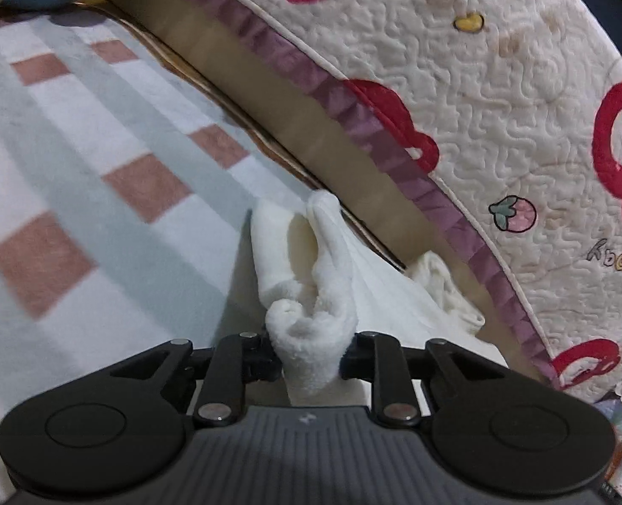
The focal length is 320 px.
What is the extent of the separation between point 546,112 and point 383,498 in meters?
0.465

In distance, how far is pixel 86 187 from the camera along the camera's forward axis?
0.218m

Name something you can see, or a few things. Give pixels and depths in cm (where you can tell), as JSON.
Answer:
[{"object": "white fleece garment", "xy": [323, 290]}, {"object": "checked blanket", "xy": [90, 162], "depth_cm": 23.2}]

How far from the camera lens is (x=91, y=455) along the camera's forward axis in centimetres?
3.9

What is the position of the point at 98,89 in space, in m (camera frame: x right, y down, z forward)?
(-0.255, -0.196, 0.277)

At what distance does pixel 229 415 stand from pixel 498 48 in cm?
44.8

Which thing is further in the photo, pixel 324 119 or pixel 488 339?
pixel 488 339

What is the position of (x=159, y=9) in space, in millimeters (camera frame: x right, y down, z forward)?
(-252, -408, 365)

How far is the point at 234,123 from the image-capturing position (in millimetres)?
416

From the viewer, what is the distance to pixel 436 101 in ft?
1.131

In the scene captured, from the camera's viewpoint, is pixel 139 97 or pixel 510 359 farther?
pixel 510 359

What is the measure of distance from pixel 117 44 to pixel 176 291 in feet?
1.372

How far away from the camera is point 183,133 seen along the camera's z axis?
338mm

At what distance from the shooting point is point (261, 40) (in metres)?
0.328

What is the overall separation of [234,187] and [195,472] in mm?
331

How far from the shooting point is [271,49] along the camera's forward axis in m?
0.326

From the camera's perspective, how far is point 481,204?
0.406 m

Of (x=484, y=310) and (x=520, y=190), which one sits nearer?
(x=520, y=190)
